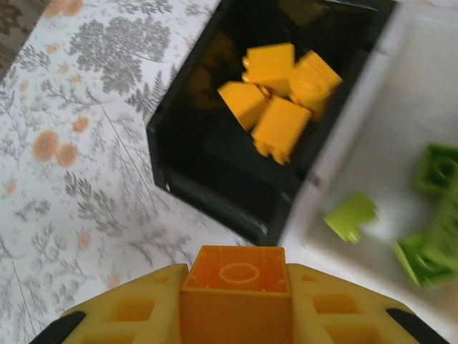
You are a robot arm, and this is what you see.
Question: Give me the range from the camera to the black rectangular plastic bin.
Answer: 26.8 centimeters.

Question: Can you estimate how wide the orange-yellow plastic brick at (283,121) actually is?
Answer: 3.3 centimeters.

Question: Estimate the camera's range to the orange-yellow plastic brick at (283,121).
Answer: 22.0 centimeters.

